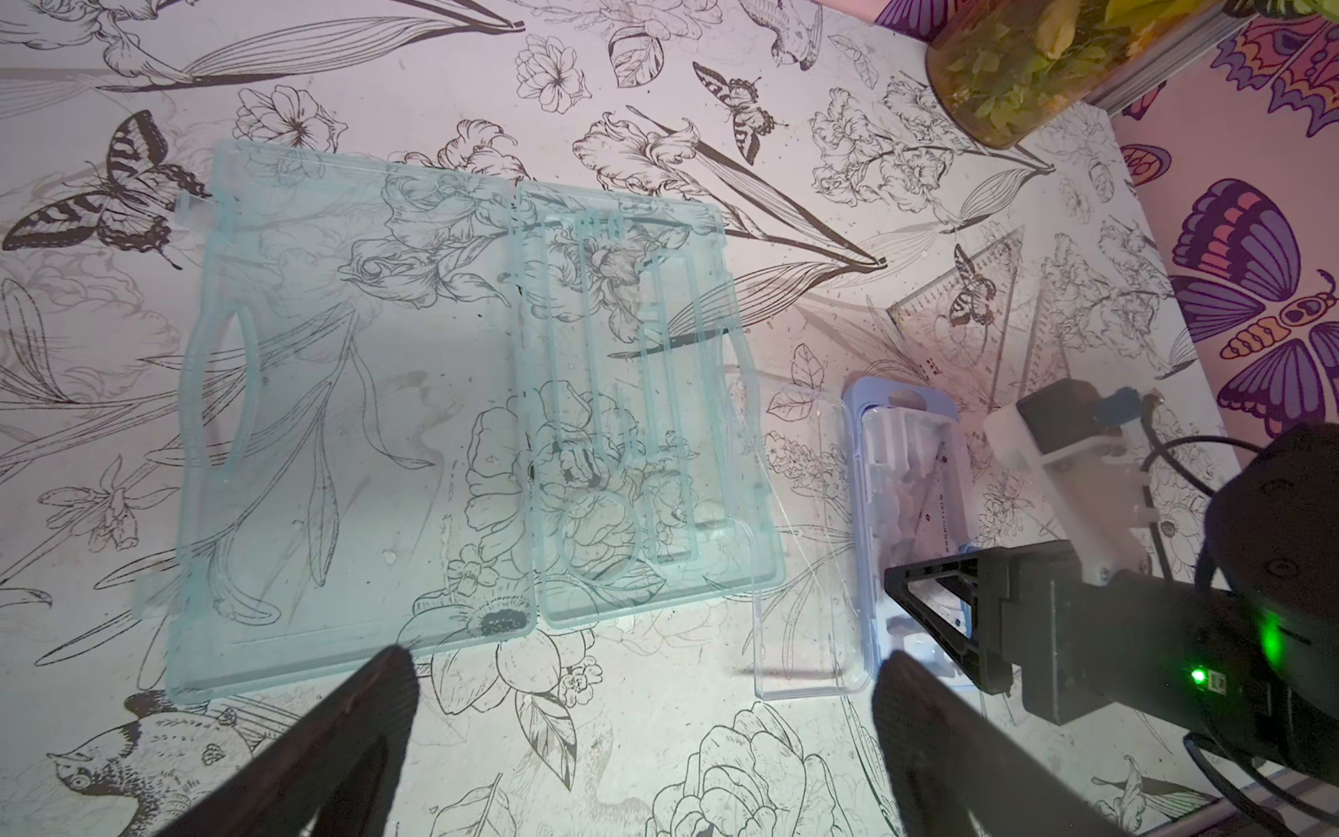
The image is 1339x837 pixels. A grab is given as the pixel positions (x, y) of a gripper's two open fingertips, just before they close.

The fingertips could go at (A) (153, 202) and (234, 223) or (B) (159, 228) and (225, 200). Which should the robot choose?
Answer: A

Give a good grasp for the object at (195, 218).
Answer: [[155, 208], [229, 219]]

